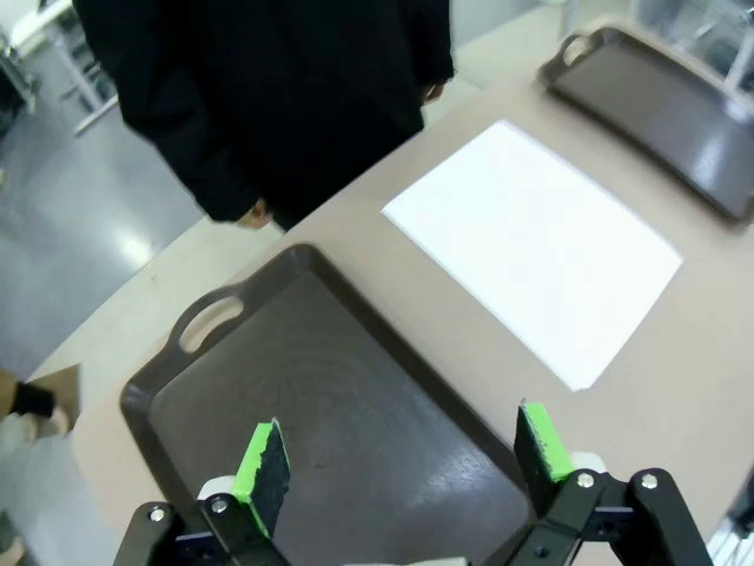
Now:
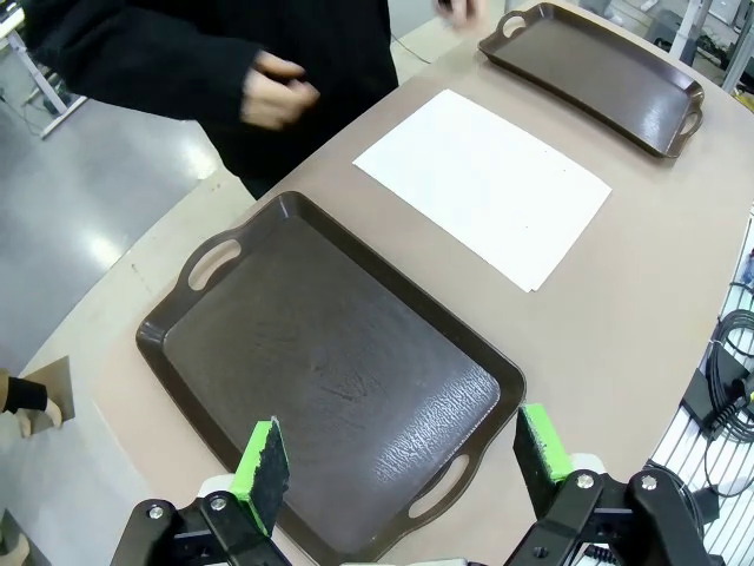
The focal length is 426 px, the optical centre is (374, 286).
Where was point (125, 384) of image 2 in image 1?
[108, 445]
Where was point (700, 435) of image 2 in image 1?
[732, 532]
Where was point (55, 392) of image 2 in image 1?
[64, 399]
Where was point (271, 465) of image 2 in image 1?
on the gripper
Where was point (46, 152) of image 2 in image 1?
[78, 150]
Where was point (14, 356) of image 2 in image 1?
[29, 355]
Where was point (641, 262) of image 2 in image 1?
[708, 353]
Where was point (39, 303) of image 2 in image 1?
[57, 305]
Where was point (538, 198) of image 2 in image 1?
[599, 269]
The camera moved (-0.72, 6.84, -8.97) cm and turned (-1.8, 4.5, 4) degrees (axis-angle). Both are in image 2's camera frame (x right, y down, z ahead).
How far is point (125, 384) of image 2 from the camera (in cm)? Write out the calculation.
Same point in image 1: (108, 445)
Lens distortion: too large to triangulate
Estimated depth ≈ 48.0 cm
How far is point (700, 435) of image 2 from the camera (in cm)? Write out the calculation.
Same point in image 1: (732, 532)
Lens distortion: too large to triangulate
Estimated depth ≈ 50.1 cm
